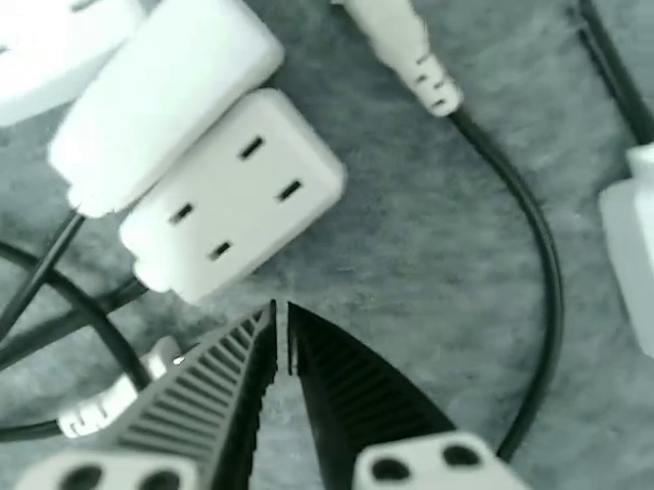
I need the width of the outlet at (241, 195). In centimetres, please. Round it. About 3 cm across.
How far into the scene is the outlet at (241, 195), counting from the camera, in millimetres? 95 mm.
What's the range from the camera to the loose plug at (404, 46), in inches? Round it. 4 in.
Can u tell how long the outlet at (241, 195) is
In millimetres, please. I'd say 50 mm.
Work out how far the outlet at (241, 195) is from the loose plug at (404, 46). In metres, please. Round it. About 0.04 m apart.
